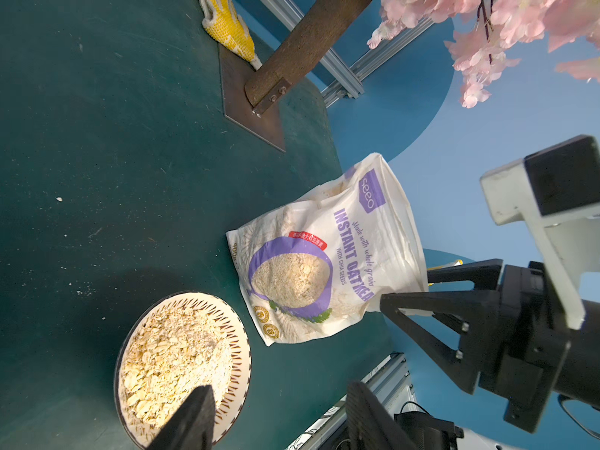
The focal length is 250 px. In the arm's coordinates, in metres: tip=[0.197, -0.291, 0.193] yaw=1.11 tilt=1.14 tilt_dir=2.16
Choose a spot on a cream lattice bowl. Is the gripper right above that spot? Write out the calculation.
Cream lattice bowl: pixel (185, 302)
Spot straight below the gripper: (133, 378)
Gap right in the image: about 0.025 m
Gap up in the image: about 0.056 m
Image right, in the arm's axes = (cos(yaw), sin(yaw)) = (cos(1.11), sin(1.11)) = (0.445, 0.896)
Image up, in the arm's axes = (-sin(yaw), cos(yaw)) = (-0.896, 0.445)
Move = gap right * image right + gap up * image up = 0.025 * (0.445, 0.896) + 0.056 * (-0.896, 0.445) = (-0.039, 0.047) m
Goal = tip + move = (0.197, -0.291) + (-0.039, 0.047) = (0.158, -0.244) m
Length of the move = sqrt((-0.039)^2 + 0.047^2) = 0.061 m
Lined up (within 0.02 m)? 0.061 >= 0.02, so no
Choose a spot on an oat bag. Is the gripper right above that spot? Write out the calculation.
Oat bag: pixel (329, 252)
Spot straight below the gripper: (133, 378)
Gap right in the image: about 0.109 m
Gap up in the image: about 0.098 m
Image right, in the arm's axes = (cos(yaw), sin(yaw)) = (cos(1.11), sin(1.11)) = (0.445, 0.896)
Image up, in the arm's axes = (-sin(yaw), cos(yaw)) = (-0.896, 0.445)
Move = gap right * image right + gap up * image up = 0.109 * (0.445, 0.896) + 0.098 * (-0.896, 0.445) = (-0.039, 0.141) m
Goal = tip + move = (0.197, -0.291) + (-0.039, 0.141) = (0.158, -0.150) m
Length of the move = sqrt((-0.039)^2 + 0.141^2) = 0.146 m
Lined up (within 0.02 m)? 0.146 >= 0.02, so no
